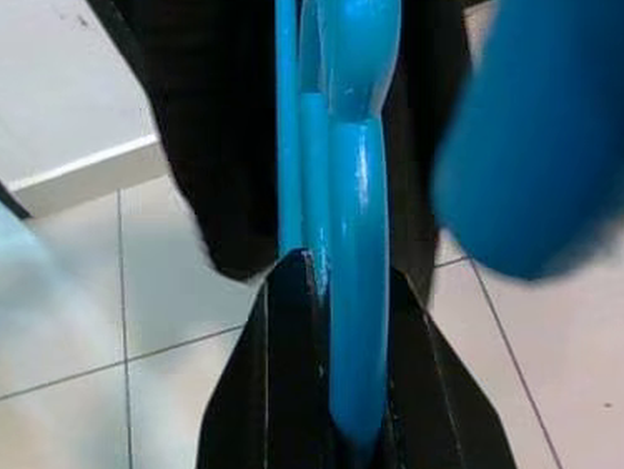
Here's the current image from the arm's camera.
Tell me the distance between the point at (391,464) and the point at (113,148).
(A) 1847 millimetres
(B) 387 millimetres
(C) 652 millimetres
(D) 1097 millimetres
(D)
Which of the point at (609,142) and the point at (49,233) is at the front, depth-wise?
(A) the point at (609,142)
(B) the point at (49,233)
(A)
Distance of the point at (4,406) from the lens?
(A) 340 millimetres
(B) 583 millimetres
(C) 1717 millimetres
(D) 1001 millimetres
(D)
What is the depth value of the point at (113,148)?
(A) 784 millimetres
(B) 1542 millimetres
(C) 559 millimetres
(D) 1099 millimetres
(D)
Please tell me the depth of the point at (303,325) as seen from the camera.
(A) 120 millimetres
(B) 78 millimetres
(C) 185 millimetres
(B)
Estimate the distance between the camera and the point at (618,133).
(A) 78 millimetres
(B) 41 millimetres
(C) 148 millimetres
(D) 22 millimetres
(A)
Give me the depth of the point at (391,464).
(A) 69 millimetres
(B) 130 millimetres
(A)
